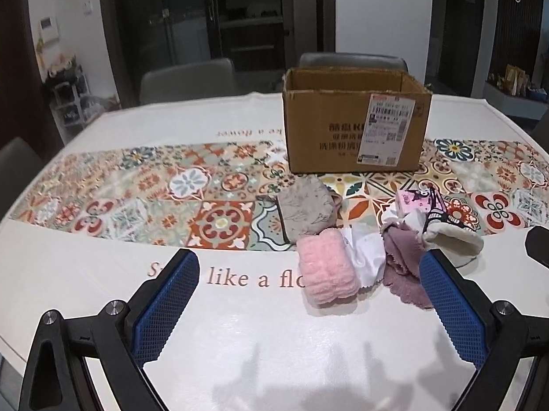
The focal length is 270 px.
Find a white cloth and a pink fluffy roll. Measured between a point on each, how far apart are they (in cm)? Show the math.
White cloth: pixel (364, 247), depth ≈ 30.5 cm
Pink fluffy roll: pixel (328, 271), depth ≈ 25.8 cm
Difference across the image ≈ 4.7 cm
Depth difference = 30.5 − 25.8 = 4.7 cm
Distance = √(difference across the image² + depth difference²) = √(4.7² + 4.7²) = 6.6 cm
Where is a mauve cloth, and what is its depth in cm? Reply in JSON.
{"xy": [403, 247], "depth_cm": 28.6}
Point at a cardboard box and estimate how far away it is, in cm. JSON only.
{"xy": [325, 102], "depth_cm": 38.8}
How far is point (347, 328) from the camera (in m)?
0.254
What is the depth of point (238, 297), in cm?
28.5
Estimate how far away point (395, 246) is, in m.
0.294
